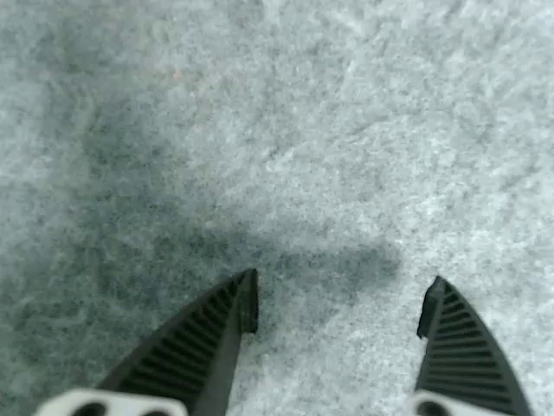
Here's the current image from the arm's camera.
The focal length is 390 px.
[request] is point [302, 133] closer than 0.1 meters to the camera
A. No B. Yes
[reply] A
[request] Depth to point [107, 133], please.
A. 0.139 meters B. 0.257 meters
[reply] A
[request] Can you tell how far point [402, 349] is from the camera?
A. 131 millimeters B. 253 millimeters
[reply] A
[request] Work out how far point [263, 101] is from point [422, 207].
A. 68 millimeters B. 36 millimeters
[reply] A
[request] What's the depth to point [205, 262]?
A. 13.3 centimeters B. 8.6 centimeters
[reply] A
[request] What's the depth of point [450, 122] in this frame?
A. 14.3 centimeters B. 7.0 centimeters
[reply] A
